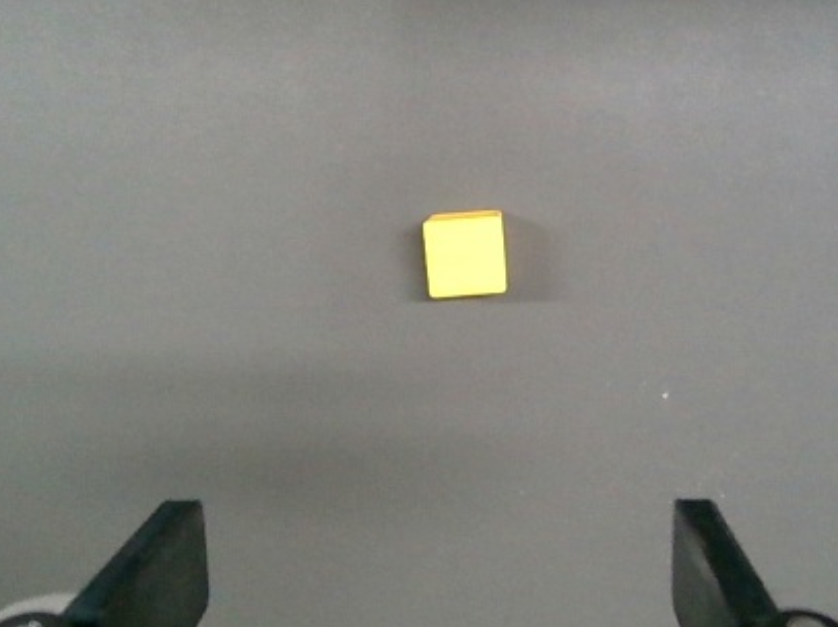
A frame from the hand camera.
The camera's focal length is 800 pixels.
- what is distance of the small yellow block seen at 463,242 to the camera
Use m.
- about 0.511 m
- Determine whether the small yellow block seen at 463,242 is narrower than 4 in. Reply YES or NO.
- YES
